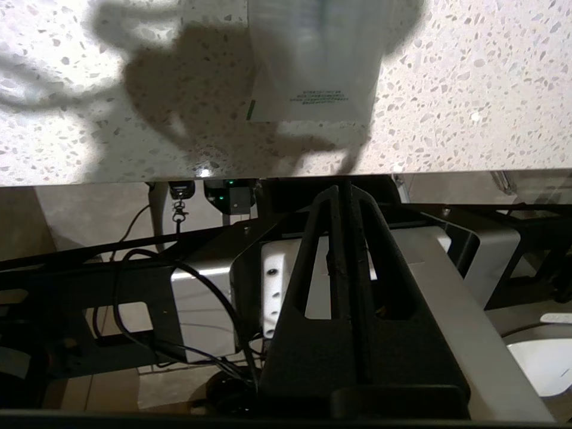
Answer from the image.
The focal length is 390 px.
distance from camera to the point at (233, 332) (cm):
41
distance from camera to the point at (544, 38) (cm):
20
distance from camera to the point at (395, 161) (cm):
23
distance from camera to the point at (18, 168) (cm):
20
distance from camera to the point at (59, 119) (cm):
18
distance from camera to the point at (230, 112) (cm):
20
